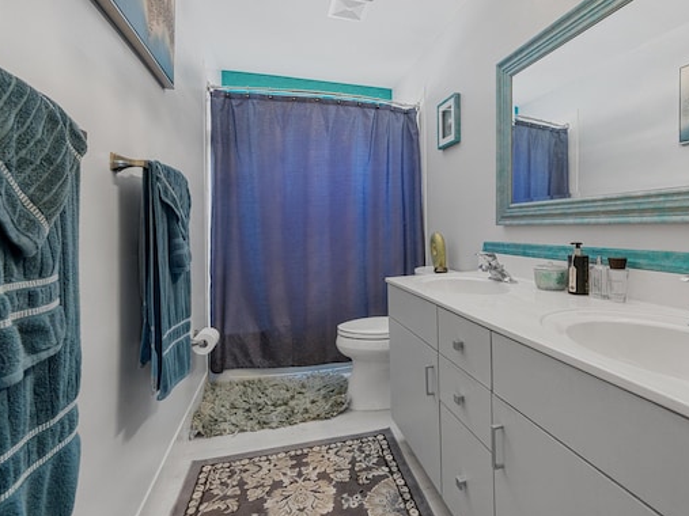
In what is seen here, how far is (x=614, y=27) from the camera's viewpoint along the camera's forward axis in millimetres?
1045

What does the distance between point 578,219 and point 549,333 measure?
2.18ft

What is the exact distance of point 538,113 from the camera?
1.39 metres

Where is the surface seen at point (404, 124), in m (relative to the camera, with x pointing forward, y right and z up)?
(2.59, 0.46, 1.00)

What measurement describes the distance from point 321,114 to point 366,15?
67 centimetres

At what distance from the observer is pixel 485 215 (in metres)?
1.79

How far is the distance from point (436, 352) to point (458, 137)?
1.34 metres

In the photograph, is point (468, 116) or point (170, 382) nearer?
point (170, 382)

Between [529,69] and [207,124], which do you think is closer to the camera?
[529,69]

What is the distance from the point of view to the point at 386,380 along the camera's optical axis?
201 cm

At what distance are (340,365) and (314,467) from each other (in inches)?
43.4

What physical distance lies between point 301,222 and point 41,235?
1949mm

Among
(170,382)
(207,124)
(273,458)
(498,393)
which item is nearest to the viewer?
(498,393)

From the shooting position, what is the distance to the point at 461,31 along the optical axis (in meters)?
1.95

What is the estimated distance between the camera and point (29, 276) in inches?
22.4

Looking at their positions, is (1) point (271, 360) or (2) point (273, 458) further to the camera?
(1) point (271, 360)

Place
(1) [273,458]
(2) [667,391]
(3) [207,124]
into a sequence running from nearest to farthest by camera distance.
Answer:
1. (2) [667,391]
2. (1) [273,458]
3. (3) [207,124]

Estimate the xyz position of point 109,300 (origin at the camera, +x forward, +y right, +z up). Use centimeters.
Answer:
(106, -64, -12)

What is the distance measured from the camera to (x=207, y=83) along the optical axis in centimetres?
240

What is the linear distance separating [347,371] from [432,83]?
2090mm

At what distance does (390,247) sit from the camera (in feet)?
8.45

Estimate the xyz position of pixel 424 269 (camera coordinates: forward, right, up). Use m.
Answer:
(2.26, 0.53, -0.07)

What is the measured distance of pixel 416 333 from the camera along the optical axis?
4.48ft
